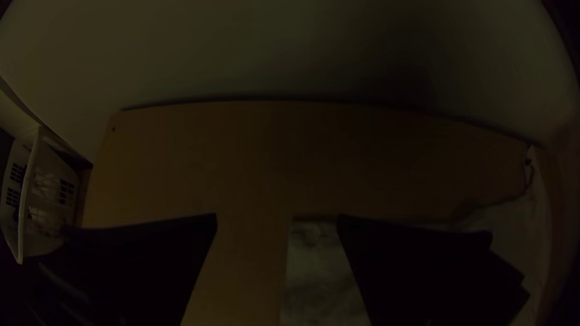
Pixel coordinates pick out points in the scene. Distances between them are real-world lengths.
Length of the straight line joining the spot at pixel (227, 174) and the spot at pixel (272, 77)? Roughly 11.4 cm
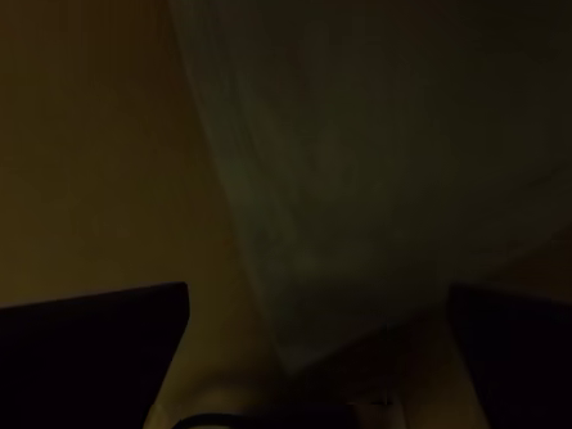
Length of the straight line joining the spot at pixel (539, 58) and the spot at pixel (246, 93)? Roughly 14.3 cm
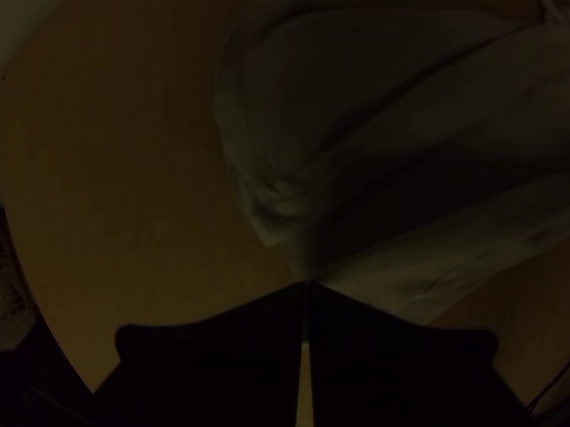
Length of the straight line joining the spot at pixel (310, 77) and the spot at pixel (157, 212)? Roughly 13.7 cm
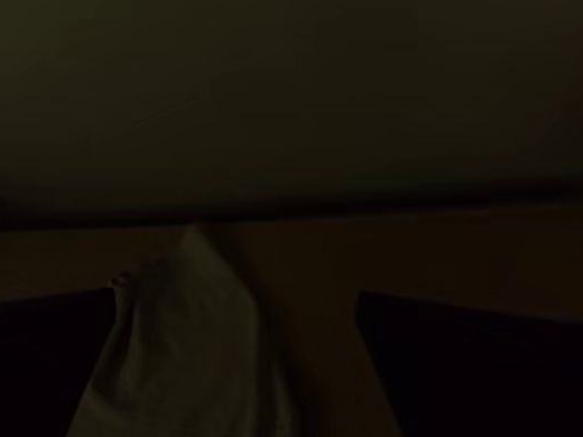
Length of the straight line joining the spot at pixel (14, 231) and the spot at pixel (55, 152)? Roughly 16.8 cm
